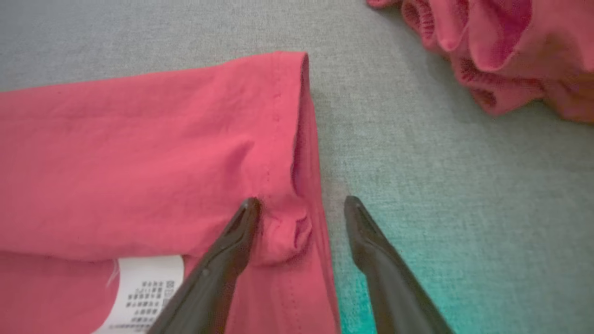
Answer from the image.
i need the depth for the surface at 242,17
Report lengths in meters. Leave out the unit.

0.155

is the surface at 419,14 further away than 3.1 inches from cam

yes

